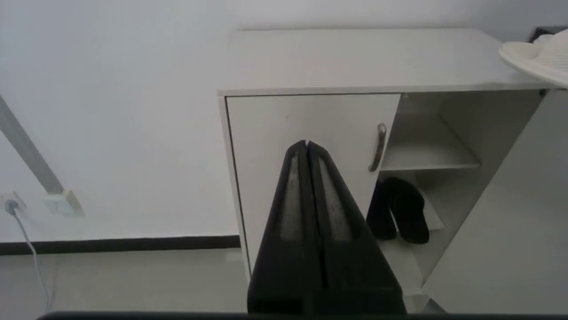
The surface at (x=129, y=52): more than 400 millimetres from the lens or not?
Yes
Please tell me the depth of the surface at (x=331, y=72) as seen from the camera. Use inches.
16.1 inches or so.
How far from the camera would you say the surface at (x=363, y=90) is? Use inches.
It's roughly 15.0 inches from the lens.
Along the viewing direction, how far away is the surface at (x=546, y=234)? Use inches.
The camera is 19.4 inches from the surface at (x=546, y=234).
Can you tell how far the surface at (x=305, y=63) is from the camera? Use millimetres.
It's about 432 millimetres away.
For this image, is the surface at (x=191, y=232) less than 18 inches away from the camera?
No
